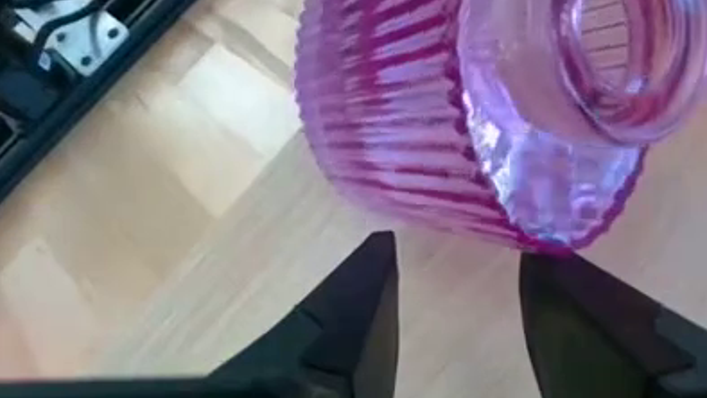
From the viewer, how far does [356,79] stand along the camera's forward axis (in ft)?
0.344

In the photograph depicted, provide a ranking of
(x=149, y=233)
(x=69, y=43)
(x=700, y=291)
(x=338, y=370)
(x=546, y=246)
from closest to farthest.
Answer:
(x=338, y=370) < (x=546, y=246) < (x=700, y=291) < (x=149, y=233) < (x=69, y=43)

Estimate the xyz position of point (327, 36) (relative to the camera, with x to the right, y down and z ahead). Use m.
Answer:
(-0.005, -0.031, 0.109)

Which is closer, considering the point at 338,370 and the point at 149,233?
the point at 338,370

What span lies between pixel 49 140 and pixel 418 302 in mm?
372

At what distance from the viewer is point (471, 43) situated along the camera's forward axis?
81 millimetres

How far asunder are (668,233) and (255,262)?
110 millimetres

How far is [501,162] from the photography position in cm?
8.4

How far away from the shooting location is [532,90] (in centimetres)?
8.0

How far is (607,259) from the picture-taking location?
0.439ft

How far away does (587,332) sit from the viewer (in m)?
0.071

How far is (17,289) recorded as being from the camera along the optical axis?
0.397m

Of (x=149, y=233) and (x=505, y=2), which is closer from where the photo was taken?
(x=505, y=2)

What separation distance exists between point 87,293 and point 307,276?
0.263 metres

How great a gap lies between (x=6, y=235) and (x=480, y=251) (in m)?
0.388

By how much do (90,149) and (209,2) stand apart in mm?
138

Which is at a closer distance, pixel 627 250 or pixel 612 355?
pixel 612 355

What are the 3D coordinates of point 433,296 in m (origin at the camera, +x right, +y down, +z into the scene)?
(0.020, 0.024, 0.146)

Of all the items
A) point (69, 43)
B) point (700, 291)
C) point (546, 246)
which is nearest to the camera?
point (546, 246)

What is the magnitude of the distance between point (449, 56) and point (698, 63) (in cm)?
3.5

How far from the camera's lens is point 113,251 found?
14.93 inches

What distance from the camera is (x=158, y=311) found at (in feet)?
0.585

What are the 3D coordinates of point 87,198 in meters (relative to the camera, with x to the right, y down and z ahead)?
(-0.180, -0.001, 0.407)
